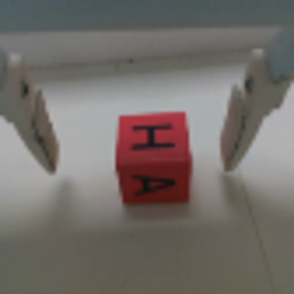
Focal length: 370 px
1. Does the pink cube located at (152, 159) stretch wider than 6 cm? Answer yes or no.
no
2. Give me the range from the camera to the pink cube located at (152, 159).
About 161 mm.
